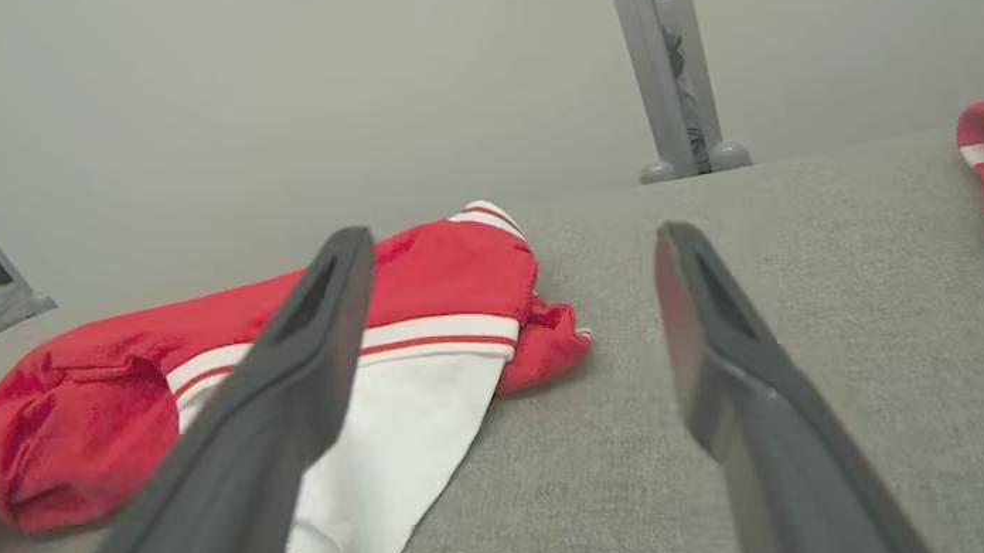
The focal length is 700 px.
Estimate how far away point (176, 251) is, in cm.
95.6
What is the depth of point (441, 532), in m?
0.241
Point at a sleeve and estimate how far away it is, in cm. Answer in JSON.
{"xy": [48, 456], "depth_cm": 29.0}
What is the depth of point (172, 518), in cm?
6.0
